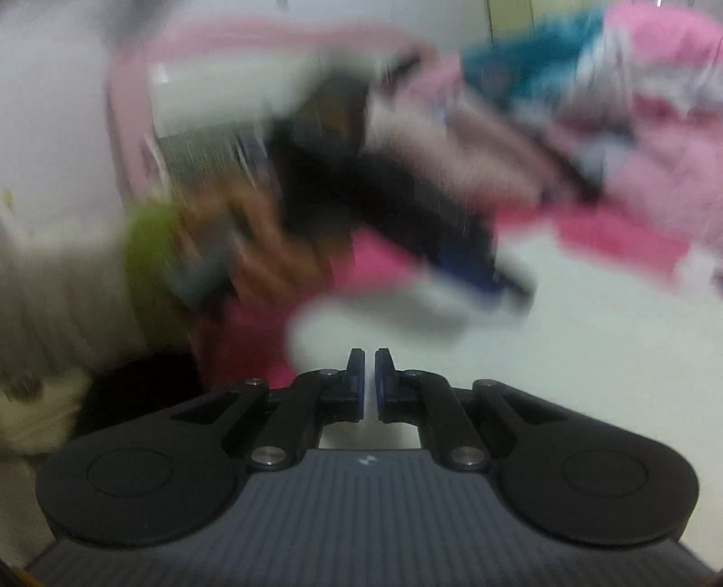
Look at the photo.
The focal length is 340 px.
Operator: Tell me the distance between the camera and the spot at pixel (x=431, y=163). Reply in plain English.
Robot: Estimated at 48.4 centimetres.
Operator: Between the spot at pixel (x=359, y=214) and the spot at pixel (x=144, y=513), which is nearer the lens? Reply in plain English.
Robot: The spot at pixel (x=144, y=513) sits closer.
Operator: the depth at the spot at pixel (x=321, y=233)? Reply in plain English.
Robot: Close to 18.9 centimetres.
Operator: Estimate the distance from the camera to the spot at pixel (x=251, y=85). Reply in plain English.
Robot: 98.8 centimetres.
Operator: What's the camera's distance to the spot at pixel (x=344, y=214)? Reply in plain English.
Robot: Looks like 18.5 centimetres.
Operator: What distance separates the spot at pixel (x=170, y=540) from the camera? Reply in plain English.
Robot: I'd estimate 3.1 centimetres.
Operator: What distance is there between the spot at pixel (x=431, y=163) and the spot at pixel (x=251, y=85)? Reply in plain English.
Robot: About 88.0 centimetres.
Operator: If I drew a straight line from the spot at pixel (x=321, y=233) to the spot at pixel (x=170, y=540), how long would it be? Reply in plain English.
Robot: My estimate is 17.1 centimetres.
